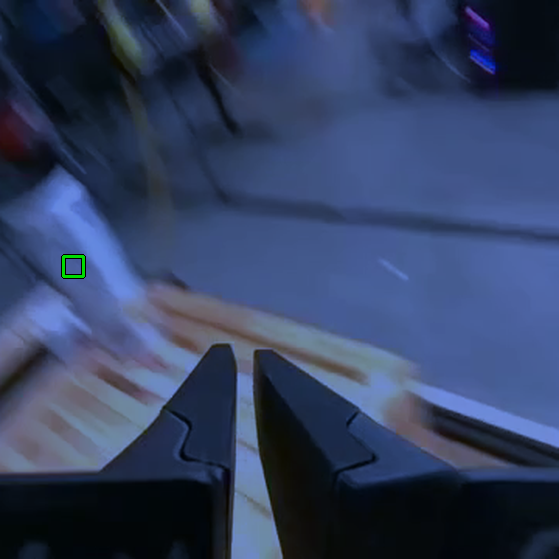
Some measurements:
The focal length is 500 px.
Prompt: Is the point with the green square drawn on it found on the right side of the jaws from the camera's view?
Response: nope

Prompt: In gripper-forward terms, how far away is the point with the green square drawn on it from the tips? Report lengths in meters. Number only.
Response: 0.245

